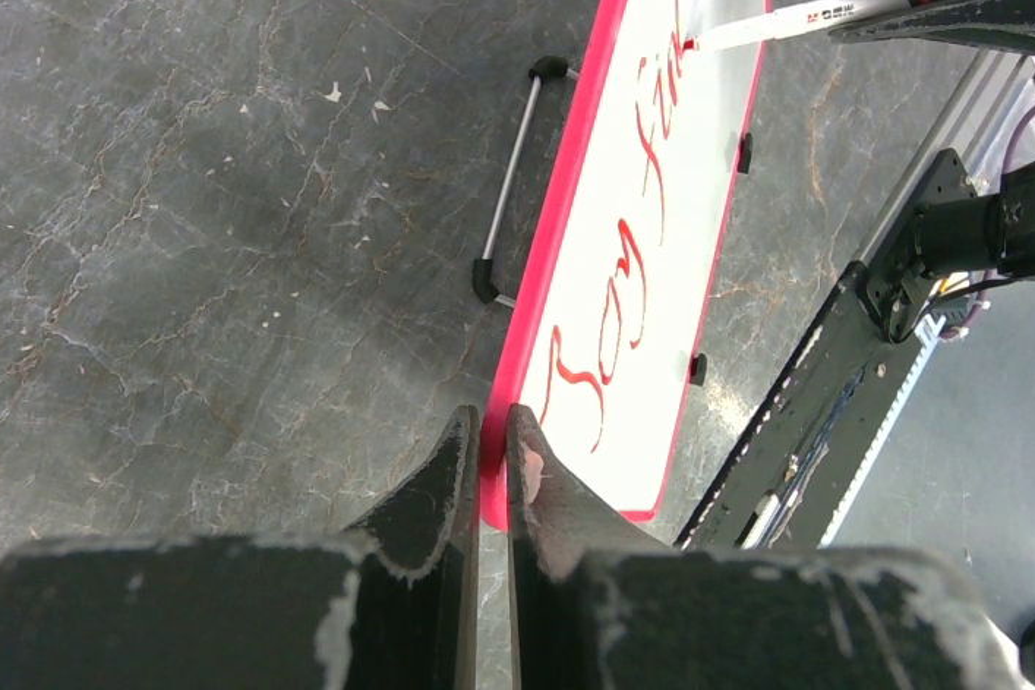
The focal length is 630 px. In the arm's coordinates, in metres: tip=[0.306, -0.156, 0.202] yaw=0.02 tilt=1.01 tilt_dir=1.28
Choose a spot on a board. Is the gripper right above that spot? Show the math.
Board: at (602, 342)
Spot straight below the gripper: (330, 395)
Error right in the image: about 0.055 m
Error up in the image: about 0.021 m
Image right, in the arm's axes = (cos(yaw), sin(yaw)) = (cos(0.02), sin(0.02)) = (1.000, 0.020)
Image up, in the arm's axes = (-sin(yaw), cos(yaw)) = (-0.020, 1.000)
Move = error right * image right + error up * image up = 0.055 * (1.000, 0.020) + 0.021 * (-0.020, 1.000) = (0.055, 0.022) m
New position = tip + move = (0.306, -0.156) + (0.055, 0.022) = (0.361, -0.134) m
Distance to move = sqrt(0.055^2 + 0.022^2) = 0.059 m
Lined up (within 0.02 m)? 0.059 >= 0.02, so no
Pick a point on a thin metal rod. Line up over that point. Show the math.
Thin metal rod: at (532, 97)
Spot straight below the gripper: (330, 395)
Error right in the image: about 0.117 m
Error up in the image: about 0.177 m
Image right, in the arm's axes = (cos(yaw), sin(yaw)) = (cos(0.02), sin(0.02)) = (1.000, 0.020)
Image up, in the arm's axes = (-sin(yaw), cos(yaw)) = (-0.020, 1.000)
Move = error right * image right + error up * image up = 0.117 * (1.000, 0.020) + 0.177 * (-0.020, 1.000) = (0.113, 0.179) m
New position = tip + move = (0.306, -0.156) + (0.113, 0.179) = (0.419, 0.023) m
Distance to move = sqrt(0.113^2 + 0.179^2) = 0.212 m
Lined up before moving (within 0.02 m)? 0.212 >= 0.02, so no
